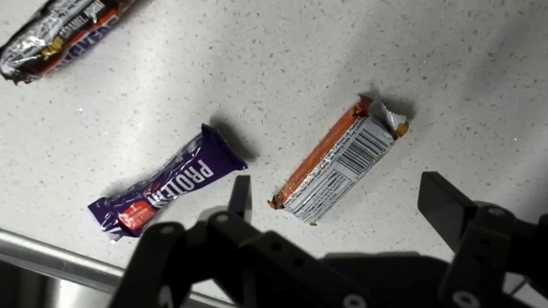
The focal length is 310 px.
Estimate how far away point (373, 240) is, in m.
0.289
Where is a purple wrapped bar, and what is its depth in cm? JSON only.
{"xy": [171, 184], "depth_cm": 24.2}
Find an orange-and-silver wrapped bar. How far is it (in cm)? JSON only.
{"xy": [338, 162], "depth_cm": 23.0}
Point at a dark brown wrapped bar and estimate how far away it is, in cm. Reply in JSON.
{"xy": [64, 38], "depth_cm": 20.1}
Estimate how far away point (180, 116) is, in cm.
24.6
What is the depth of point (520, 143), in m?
0.243
